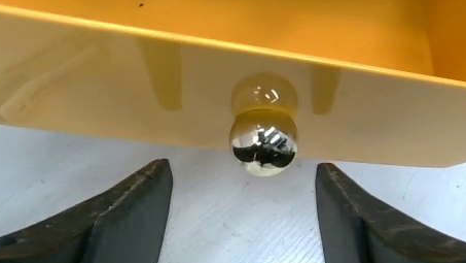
- What is the separation between the fingertips and the small brass knob at x=262, y=134? I need it in mm. No need to be exact. Number only.
= 29
